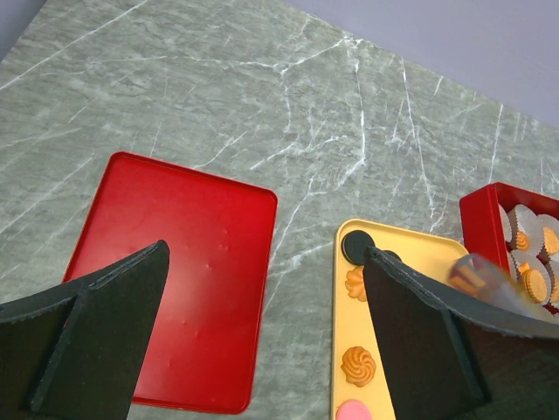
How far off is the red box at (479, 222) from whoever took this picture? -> 50.0cm
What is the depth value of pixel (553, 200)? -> 54.1cm
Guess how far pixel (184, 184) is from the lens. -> 40.5cm
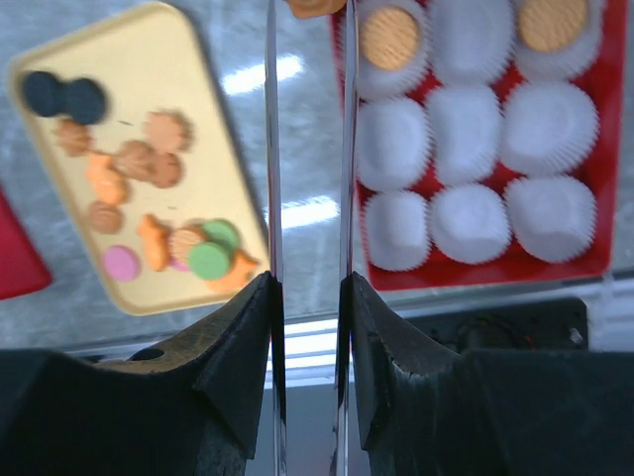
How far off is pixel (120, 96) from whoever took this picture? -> 39.8cm
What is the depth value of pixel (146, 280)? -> 47.5cm
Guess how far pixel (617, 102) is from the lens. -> 27.6cm
